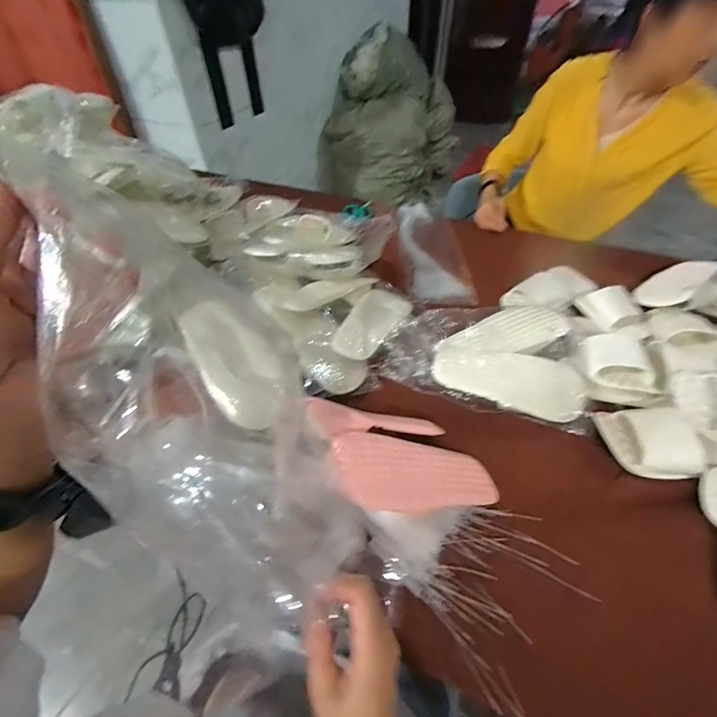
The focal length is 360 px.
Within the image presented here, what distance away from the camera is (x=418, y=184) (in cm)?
259.4

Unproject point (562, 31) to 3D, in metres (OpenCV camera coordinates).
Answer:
(1.080, -1.738, 1.888)

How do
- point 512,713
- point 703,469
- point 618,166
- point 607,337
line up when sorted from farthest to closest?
point 618,166 → point 607,337 → point 703,469 → point 512,713

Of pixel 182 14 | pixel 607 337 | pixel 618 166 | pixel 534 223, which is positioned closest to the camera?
pixel 607 337

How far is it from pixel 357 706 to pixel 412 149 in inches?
107.90

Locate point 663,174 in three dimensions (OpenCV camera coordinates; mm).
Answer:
(750, -452, 876)

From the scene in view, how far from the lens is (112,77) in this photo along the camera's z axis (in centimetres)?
146.6

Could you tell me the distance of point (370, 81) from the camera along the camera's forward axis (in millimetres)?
2275

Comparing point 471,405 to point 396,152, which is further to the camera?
point 396,152

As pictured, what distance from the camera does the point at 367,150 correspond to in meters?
2.34

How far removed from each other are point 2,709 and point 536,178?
1.35m

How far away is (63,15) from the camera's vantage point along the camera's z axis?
4.068ft

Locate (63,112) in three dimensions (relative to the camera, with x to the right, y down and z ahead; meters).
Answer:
(-0.495, -0.413, 0.598)

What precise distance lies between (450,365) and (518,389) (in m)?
0.11

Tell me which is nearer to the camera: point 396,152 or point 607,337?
point 607,337

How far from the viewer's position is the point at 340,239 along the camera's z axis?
0.86 m

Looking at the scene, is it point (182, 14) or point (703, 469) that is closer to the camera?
point (703, 469)

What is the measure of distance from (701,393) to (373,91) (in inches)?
99.81

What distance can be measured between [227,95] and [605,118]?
1496 mm

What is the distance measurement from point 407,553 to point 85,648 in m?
1.09

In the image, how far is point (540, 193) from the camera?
1070 mm

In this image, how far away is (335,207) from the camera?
1.06 metres

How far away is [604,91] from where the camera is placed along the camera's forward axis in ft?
2.79
